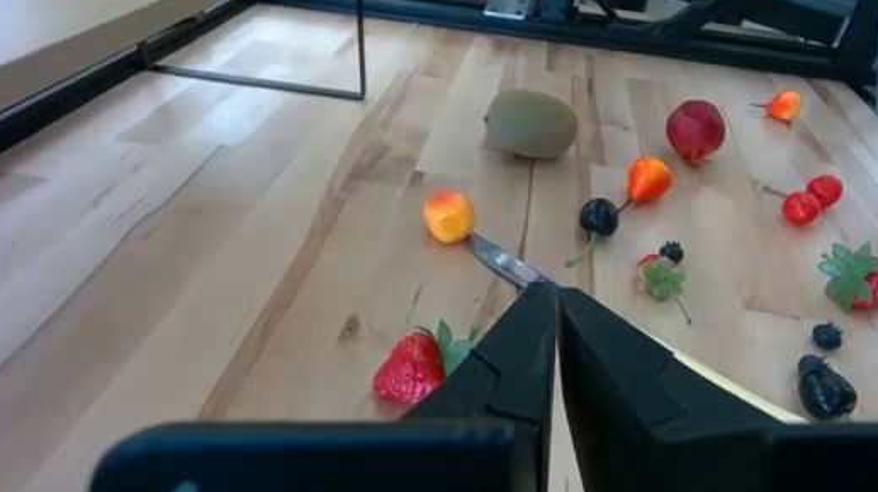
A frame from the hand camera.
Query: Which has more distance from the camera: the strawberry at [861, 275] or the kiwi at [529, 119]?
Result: The kiwi.
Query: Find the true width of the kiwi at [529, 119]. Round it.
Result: 7cm.
